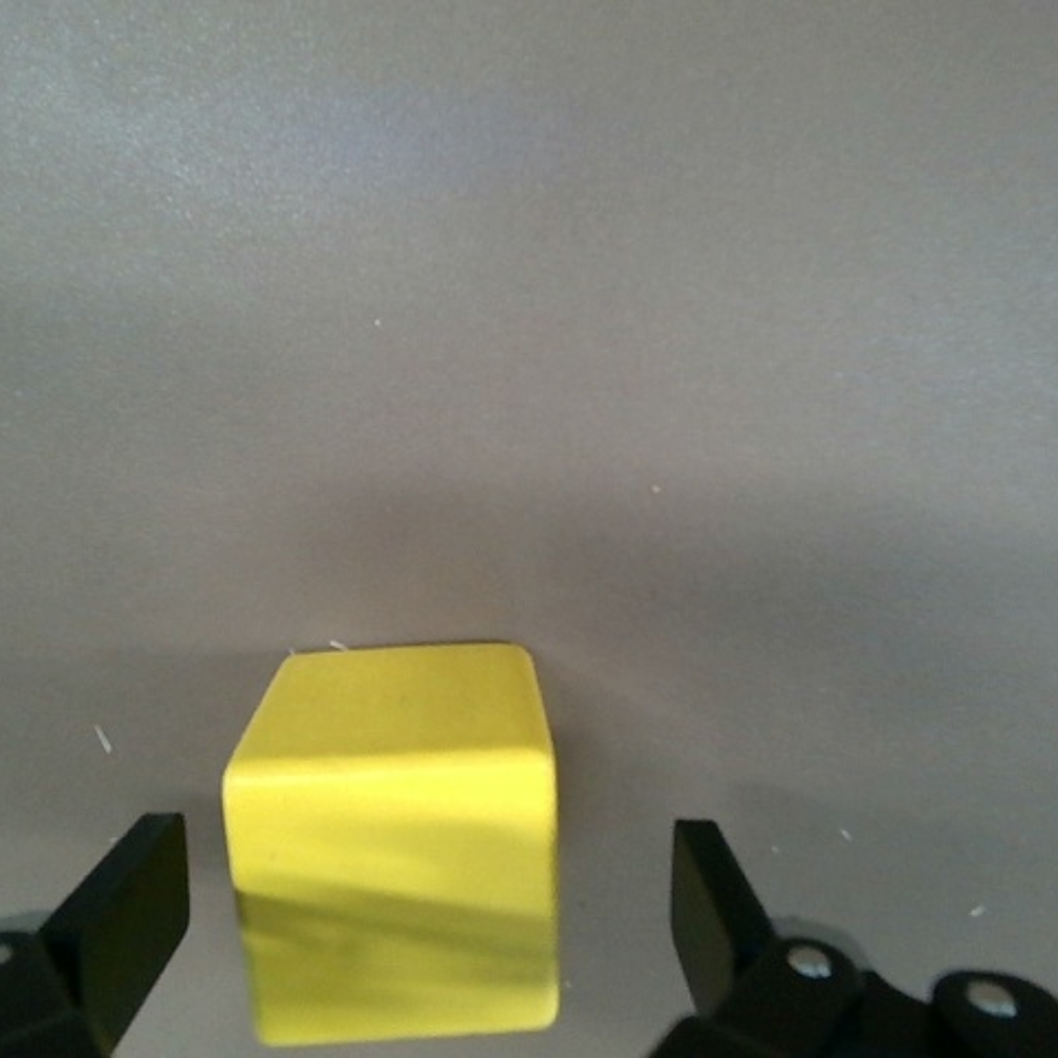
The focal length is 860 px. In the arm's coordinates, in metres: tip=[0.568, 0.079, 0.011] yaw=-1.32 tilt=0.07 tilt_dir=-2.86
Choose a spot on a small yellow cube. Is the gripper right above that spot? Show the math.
Small yellow cube: pixel (397, 862)
Going straight down, the gripper lands at: (438, 842)
Offset right in the image ≈ -0.003 m
Offset up in the image ≈ 0.015 m (measured parallel to the ground, though from here the point appears below the landing spot)
Image right, in the arm's axes = (cos(yaw), sin(yaw)) = (cos(-1.32), sin(-1.32)) = (0.248, -0.969)
Image up, in the arm's axes = (-sin(yaw), cos(yaw)) = (0.969, 0.248)
Move = offset right × image right + offset up × image up = -0.003 × (0.248, -0.969) + 0.015 × (0.969, 0.248) = (0.014, 0.007) m
New position = tip + move = (0.568, 0.079) + (0.014, 0.007) = (0.582, 0.086) m
Length of the move = √(0.014² + 0.007²) = 0.016 m
Lined up (within 0.02 m)? 0.016 < 0.02, so yes
